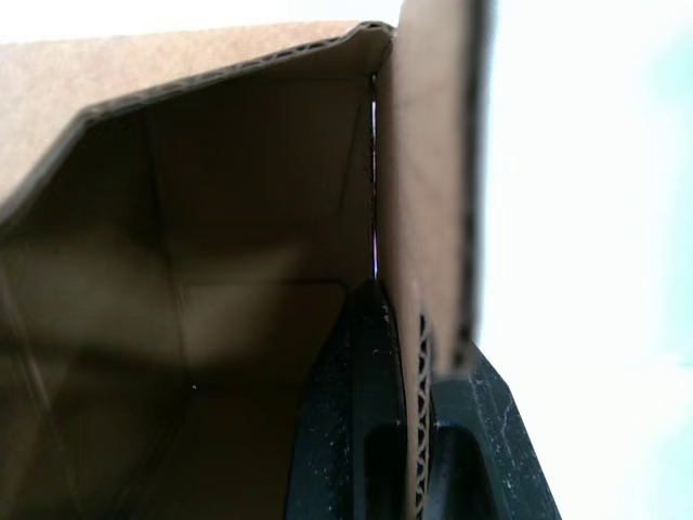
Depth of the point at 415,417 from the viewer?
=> Depth: 6.2 centimeters.
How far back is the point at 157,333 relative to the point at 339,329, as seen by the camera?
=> Roughly 3.9 centimeters.
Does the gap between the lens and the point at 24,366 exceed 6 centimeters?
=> Yes.
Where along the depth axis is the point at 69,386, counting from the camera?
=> It's roughly 8.6 centimeters from the lens.
